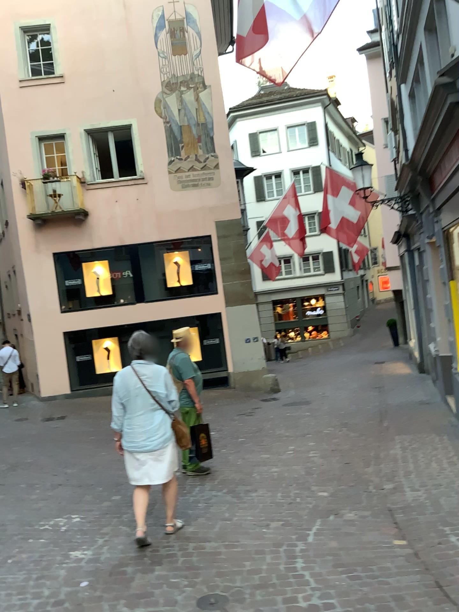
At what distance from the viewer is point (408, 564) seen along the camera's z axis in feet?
10.5

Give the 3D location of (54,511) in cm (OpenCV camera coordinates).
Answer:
(-160, 196, 471)

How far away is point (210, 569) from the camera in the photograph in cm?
335

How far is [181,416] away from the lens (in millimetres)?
4199

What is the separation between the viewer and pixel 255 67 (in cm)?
445

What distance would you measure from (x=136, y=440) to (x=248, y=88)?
3278 millimetres

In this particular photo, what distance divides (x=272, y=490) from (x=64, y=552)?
1941mm

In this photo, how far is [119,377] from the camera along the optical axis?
3.97 m

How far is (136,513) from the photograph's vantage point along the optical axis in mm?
3875

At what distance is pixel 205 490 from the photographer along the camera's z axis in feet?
16.0

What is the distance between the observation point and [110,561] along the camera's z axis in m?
3.58

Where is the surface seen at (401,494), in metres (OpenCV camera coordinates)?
(1.52, 1.72, 4.49)

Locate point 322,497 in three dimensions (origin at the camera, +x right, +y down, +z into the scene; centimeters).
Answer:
(85, 178, 460)

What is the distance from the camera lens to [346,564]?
327 cm
